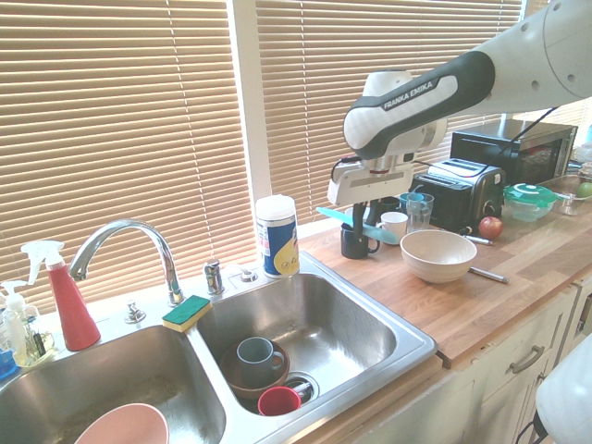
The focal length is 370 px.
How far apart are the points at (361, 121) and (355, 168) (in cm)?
15.9
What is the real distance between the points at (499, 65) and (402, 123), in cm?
13.6
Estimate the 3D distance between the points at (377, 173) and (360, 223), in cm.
12.8
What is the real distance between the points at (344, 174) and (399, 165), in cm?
12.7
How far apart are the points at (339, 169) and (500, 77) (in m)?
0.348
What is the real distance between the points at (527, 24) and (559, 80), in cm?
7.1
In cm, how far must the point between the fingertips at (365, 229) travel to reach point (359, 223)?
2.6
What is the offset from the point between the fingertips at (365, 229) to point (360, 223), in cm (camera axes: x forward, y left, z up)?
-1.6, 1.6, 1.5
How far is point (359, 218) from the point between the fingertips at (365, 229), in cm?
3.7
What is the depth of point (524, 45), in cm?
39.9
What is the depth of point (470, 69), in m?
0.432
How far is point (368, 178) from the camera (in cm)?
76.0
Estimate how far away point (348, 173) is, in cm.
72.6
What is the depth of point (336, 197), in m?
0.749
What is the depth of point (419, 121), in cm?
50.2
